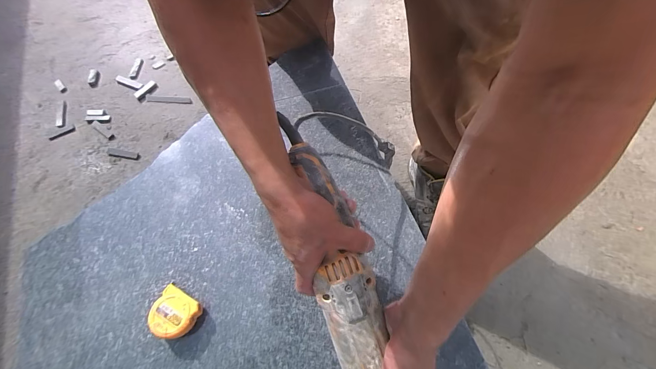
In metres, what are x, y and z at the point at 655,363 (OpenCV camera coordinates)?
(0.692, 0.378, 0.617)

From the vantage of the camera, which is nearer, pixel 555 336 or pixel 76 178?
pixel 555 336

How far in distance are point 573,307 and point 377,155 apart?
23.37 inches

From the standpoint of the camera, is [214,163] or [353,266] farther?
[214,163]

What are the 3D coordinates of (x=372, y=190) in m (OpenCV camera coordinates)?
(0.078, 0.010, 0.513)

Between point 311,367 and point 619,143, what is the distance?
40.1cm

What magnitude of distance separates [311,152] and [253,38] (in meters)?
0.12

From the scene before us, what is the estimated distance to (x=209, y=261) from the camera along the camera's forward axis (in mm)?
447

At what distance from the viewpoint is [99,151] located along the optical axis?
0.80 m

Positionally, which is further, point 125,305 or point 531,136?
point 125,305

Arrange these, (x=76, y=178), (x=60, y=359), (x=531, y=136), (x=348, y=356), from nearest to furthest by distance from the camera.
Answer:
(x=531, y=136), (x=348, y=356), (x=60, y=359), (x=76, y=178)

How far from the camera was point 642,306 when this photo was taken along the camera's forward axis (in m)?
0.67

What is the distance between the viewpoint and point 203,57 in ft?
0.80

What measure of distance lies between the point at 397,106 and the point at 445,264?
0.75m

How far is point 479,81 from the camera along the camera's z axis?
1.518 feet

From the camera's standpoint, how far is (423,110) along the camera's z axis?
1.926 feet

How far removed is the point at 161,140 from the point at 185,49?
0.68 metres

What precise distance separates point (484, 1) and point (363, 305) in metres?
0.40

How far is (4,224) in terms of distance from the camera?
70.8 centimetres

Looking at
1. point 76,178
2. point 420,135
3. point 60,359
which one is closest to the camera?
point 60,359

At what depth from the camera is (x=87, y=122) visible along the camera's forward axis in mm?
822

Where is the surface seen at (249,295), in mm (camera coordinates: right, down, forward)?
(-116, 163, 430)

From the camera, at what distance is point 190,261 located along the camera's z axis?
447 millimetres
